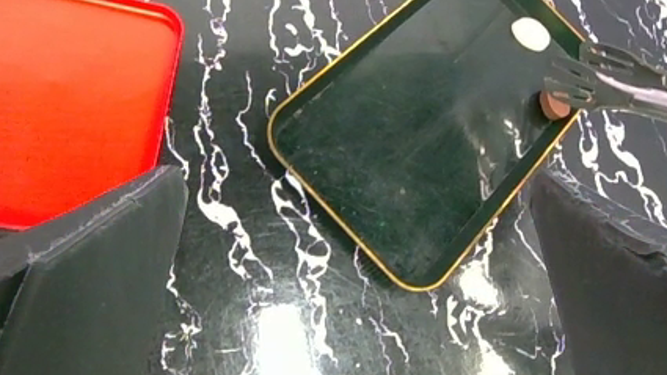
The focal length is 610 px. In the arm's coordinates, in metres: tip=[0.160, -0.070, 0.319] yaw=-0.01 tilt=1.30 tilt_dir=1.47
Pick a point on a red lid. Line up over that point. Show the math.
Red lid: at (16, 93)
Going straight down, the gripper lands at: (216, 309)
Offset right in the image ≈ -0.154 m
Offset up in the image ≈ 0.138 m
Image right, in the arm's axes = (cos(yaw), sin(yaw)) = (cos(-0.01), sin(-0.01)) = (1.000, -0.010)
Image up, in the arm's axes = (-sin(yaw), cos(yaw)) = (0.010, 1.000)
Move = offset right · image right + offset up · image up = -0.154 · (1.000, -0.010) + 0.138 · (0.010, 1.000) = (-0.153, 0.140) m
Target = tip + move = (0.160, -0.070) + (-0.153, 0.140) = (0.007, 0.070) m
Length of the move = √((-0.153)² + 0.140²) = 0.207 m
Lined up already (within 0.02 m)? 0.207 ≥ 0.02, so no
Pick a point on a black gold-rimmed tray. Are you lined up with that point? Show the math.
Black gold-rimmed tray: at (415, 138)
Going straight down, the gripper lands at: (216, 309)
Offset right in the image ≈ 0.150 m
Offset up in the image ≈ 0.144 m
Image right, in the arm's axes = (cos(yaw), sin(yaw)) = (cos(-0.01), sin(-0.01)) = (1.000, -0.010)
Image up, in the arm's axes = (-sin(yaw), cos(yaw)) = (0.010, 1.000)
Move = offset right · image right + offset up · image up = 0.150 · (1.000, -0.010) + 0.144 · (0.010, 1.000) = (0.151, 0.142) m
Target = tip + move = (0.160, -0.070) + (0.151, 0.142) = (0.311, 0.072) m
Length of the move = √(0.151² + 0.142²) = 0.207 m
Lined up (within 0.02 m)? 0.207 ≥ 0.02, so no
